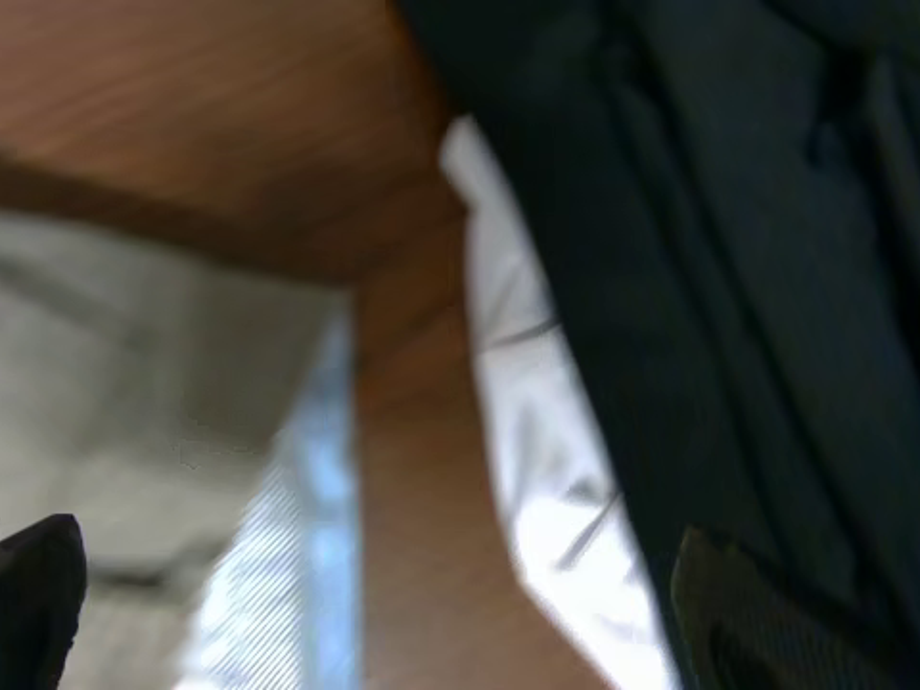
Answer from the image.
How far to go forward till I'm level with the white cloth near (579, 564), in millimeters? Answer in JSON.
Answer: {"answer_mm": 70}
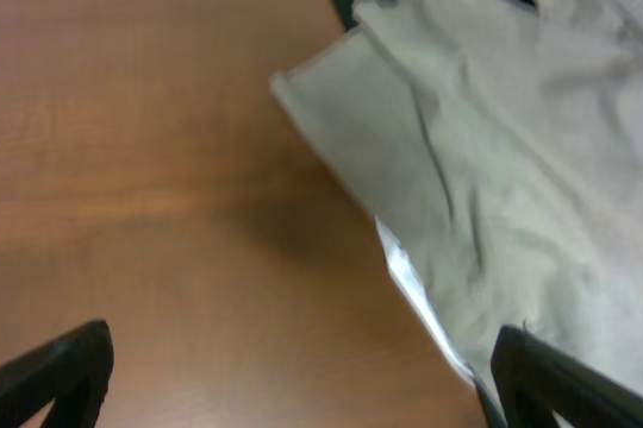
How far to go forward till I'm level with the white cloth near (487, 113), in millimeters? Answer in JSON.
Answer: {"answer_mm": 233}
